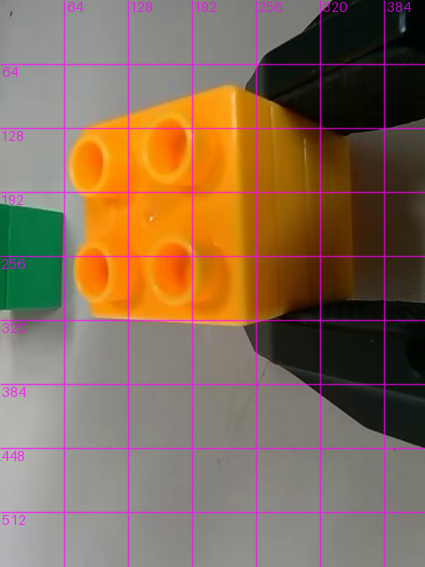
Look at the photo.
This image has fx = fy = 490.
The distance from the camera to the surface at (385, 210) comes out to 8.9 cm.
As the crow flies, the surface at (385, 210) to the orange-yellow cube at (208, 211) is 3.8 cm.
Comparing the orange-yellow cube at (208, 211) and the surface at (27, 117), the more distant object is the surface at (27, 117).
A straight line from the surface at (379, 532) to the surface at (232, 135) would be 8.3 cm long.
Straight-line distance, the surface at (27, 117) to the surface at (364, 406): 16.0 cm.
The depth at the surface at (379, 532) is 9.8 cm.
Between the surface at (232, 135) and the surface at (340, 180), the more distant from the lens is the surface at (340, 180).
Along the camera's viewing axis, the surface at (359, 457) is 9.9 cm out.
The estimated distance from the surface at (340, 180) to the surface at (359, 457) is 5.6 cm.
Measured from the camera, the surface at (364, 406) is 6.7 cm away.
